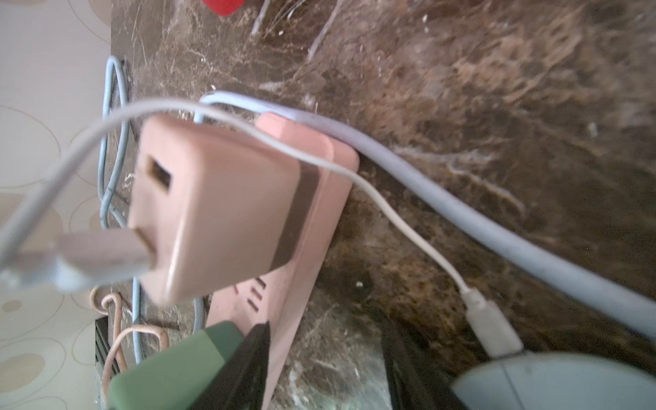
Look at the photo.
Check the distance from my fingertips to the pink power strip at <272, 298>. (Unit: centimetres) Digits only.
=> 2.8
